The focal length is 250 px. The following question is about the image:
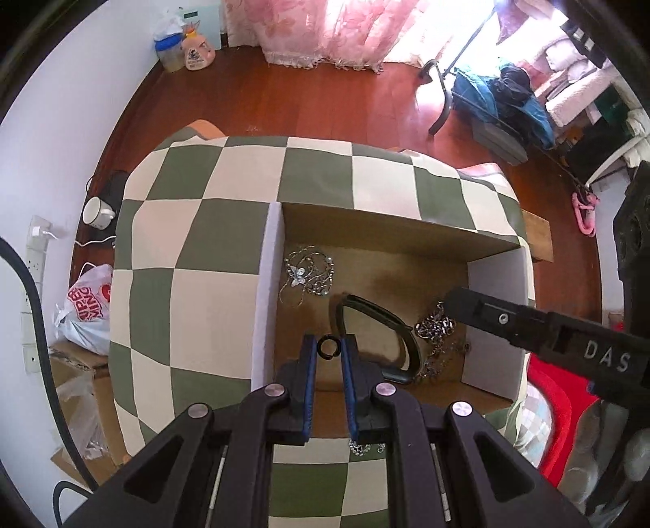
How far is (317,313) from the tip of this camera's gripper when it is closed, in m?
0.06

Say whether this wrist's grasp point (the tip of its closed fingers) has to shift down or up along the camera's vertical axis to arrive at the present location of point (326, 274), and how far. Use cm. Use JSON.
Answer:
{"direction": "up", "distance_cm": 3.6}

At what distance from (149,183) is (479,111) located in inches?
45.37

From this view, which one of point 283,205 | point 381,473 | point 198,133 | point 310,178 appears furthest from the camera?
point 198,133

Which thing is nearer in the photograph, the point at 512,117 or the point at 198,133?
the point at 198,133

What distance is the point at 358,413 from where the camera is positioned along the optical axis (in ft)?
0.24

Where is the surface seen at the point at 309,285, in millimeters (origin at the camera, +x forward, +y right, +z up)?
(186, -13, -7)

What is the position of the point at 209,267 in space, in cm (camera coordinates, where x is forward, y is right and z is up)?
(18.1, -9.2, 0.7)

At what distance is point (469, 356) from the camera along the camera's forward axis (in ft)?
0.62

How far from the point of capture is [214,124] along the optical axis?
695 mm

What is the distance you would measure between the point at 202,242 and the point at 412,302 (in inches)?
7.22

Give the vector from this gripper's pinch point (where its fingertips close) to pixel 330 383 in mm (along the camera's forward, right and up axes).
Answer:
(50, 3, -48)

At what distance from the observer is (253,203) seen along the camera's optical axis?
0.724 ft

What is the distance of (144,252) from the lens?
7.43 inches

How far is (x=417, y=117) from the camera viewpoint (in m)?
0.82

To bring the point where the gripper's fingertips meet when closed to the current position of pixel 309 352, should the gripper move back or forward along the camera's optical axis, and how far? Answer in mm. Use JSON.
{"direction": "back", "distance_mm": 25}

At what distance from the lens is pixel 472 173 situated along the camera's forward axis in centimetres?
35.9

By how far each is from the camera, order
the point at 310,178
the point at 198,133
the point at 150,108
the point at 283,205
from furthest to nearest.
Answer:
the point at 150,108 → the point at 198,133 → the point at 310,178 → the point at 283,205

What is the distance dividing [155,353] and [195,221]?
12.4 centimetres

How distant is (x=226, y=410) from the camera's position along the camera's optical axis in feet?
0.24

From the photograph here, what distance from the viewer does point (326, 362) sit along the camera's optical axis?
7.15 inches

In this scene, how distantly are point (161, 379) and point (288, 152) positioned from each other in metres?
0.26

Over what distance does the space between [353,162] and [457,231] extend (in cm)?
16.4

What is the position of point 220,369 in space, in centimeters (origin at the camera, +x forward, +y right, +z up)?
(17.0, -8.1, -7.2)

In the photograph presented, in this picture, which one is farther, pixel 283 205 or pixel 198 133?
pixel 198 133

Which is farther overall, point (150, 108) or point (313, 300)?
point (150, 108)

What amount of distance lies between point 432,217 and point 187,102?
101.1 cm
